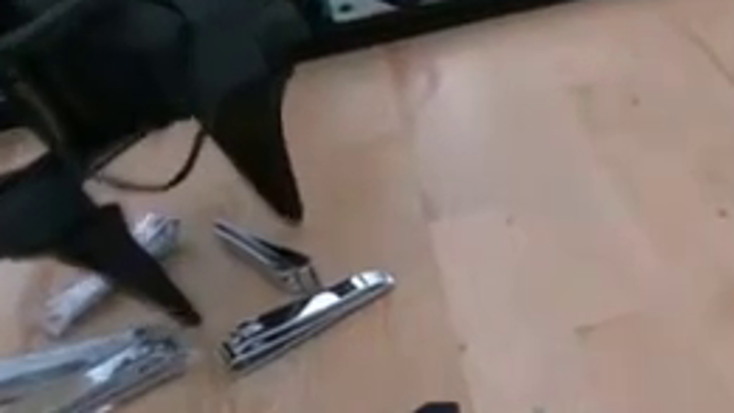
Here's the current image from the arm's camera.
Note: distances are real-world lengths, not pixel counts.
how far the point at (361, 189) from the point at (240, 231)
6.4 centimetres
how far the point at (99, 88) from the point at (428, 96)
21.9 centimetres
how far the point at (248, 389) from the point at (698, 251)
20.1 centimetres
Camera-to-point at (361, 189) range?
48.8 centimetres
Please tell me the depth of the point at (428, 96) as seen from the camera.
55.3 centimetres
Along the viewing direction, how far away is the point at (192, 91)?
37.9 centimetres
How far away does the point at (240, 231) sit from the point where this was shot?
47.6 centimetres
